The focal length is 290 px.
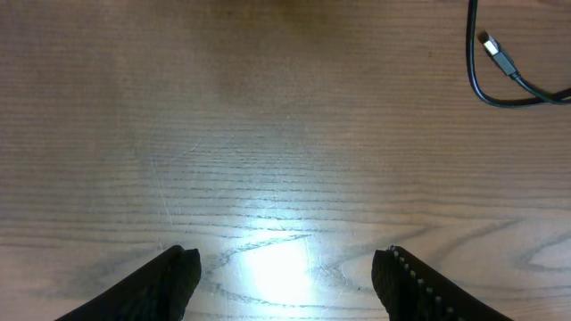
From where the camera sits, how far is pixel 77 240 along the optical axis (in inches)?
8.58

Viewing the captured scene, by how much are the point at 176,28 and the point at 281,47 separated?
71 millimetres

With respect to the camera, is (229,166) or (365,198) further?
(365,198)

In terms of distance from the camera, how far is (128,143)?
20.5 centimetres

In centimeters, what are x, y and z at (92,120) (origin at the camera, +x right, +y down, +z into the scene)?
(-13.4, -2.8, 19.7)

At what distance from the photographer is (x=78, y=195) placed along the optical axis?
20.9cm

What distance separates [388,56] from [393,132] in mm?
57

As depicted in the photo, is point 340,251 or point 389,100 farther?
point 340,251

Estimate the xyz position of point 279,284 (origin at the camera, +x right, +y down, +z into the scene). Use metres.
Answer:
(-0.007, 0.108, 0.252)

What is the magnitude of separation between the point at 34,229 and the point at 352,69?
26.3 cm

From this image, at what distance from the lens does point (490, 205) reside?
0.847 feet

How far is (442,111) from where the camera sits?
0.750 feet

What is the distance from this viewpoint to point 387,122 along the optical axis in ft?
0.739

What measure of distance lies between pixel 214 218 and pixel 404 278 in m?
0.173

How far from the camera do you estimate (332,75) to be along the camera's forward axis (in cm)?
21.1

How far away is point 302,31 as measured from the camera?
20.0 centimetres

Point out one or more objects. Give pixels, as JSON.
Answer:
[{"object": "black cable", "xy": [501, 61]}]
